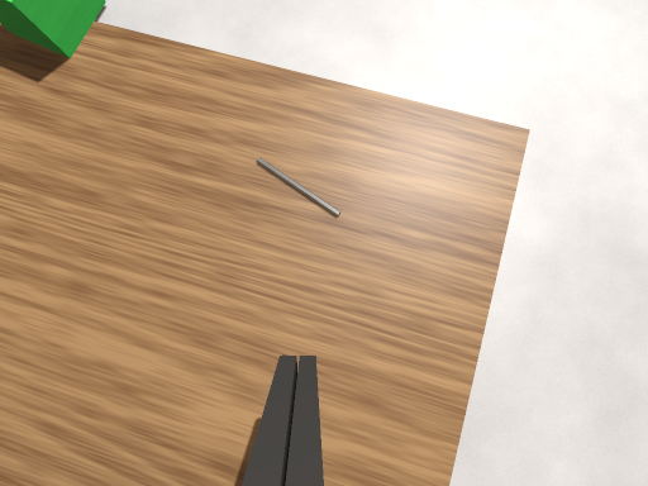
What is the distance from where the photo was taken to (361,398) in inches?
6.99

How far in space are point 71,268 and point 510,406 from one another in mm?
222

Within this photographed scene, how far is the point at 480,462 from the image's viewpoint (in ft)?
0.567

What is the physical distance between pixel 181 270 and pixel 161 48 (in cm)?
12.6

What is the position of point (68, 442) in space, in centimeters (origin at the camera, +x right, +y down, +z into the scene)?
(-11.9, 9.3, 17.9)

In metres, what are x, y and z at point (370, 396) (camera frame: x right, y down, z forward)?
(0.021, 0.071, 0.178)

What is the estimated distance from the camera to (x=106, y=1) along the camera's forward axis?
0.226m

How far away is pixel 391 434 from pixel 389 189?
0.380ft

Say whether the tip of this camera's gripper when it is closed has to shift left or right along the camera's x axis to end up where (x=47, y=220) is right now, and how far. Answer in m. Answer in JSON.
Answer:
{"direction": "left", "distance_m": 0.135}

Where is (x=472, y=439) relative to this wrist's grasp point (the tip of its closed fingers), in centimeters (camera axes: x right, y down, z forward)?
(7.5, 4.9, 5.4)

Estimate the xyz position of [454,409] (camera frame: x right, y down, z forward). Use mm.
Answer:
(59, 76, 175)

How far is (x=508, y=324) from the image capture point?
183mm

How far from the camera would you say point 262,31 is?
21.8 cm

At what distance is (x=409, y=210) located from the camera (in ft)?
0.633

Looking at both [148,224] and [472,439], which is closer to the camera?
[472,439]

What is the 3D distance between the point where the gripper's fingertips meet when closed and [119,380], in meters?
0.112

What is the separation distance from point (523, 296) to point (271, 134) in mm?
150

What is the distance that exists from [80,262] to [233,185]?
0.086 meters

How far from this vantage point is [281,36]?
21.7 centimetres

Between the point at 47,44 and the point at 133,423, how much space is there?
0.676 ft

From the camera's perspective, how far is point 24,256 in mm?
197

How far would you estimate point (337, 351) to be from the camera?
7.16 inches

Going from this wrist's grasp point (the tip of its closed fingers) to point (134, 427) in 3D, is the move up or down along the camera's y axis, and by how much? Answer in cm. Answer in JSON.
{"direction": "down", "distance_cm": 4.6}

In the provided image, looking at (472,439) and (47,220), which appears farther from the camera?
(47,220)
